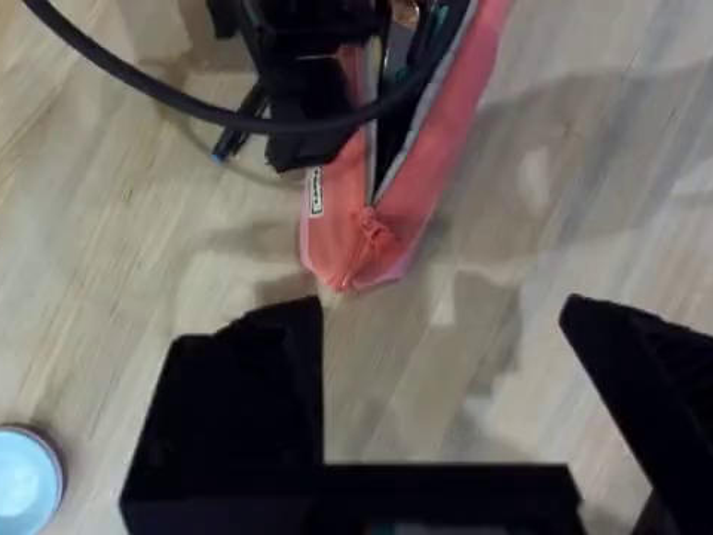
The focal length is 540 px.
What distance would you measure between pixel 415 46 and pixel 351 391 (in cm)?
24.4

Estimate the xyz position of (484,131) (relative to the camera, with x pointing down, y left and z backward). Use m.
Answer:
(-0.099, -0.093, -0.404)

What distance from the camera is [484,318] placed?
0.400 metres

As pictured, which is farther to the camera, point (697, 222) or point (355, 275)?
point (697, 222)

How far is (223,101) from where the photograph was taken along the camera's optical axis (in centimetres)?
39.5

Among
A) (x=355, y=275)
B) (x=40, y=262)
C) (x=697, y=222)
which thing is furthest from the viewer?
(x=697, y=222)

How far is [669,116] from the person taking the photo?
1.351 feet

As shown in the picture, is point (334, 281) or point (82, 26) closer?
point (334, 281)

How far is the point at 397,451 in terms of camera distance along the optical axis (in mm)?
394

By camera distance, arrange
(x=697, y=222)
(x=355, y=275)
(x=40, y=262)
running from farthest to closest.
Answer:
(x=697, y=222), (x=40, y=262), (x=355, y=275)

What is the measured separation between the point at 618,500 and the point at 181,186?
0.390 meters

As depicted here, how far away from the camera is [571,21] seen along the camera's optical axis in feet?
1.345

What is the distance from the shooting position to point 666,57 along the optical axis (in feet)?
1.354

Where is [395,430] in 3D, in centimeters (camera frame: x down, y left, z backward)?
(11.8, -2.8, -39.4)

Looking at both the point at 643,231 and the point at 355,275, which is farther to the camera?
the point at 643,231

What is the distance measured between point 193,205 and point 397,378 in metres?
0.195

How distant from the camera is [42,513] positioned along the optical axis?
366 millimetres

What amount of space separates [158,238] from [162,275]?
0.090ft

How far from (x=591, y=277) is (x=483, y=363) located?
0.100m

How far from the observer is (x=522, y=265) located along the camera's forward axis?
0.403 meters

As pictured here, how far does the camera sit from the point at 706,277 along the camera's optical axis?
409 mm

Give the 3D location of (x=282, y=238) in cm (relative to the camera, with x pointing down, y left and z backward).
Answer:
(-2.1, 5.4, -39.4)

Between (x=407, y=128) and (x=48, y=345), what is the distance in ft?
0.978
